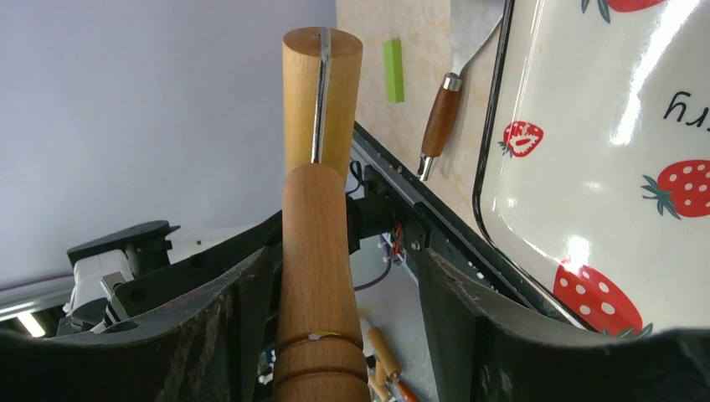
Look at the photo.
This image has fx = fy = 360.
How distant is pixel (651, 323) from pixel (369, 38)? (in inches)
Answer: Approx. 18.2 inches
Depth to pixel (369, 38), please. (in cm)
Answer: Approx. 52.2 centimeters
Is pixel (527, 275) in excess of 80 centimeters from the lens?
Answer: No
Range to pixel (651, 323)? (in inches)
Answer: Approx. 9.3 inches
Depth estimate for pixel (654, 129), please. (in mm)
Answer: Approx. 209 millimeters
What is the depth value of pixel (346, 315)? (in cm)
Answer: Approx. 11.4 centimeters
